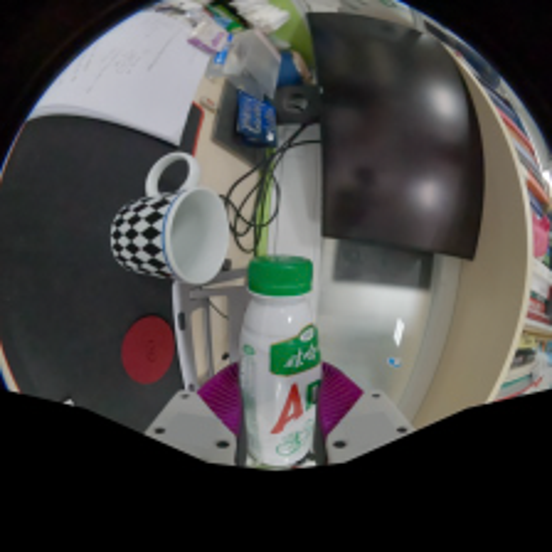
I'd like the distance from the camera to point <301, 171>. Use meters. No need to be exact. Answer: Its depth is about 0.43 m.
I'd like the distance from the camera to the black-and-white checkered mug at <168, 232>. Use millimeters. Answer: About 124 mm.
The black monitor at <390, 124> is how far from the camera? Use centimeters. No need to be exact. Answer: Around 26 cm.
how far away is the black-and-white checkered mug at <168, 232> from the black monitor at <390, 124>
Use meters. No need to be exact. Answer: About 0.37 m, straight-line.
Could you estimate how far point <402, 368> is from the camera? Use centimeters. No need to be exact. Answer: It's 41 cm away.
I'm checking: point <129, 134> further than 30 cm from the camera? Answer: no
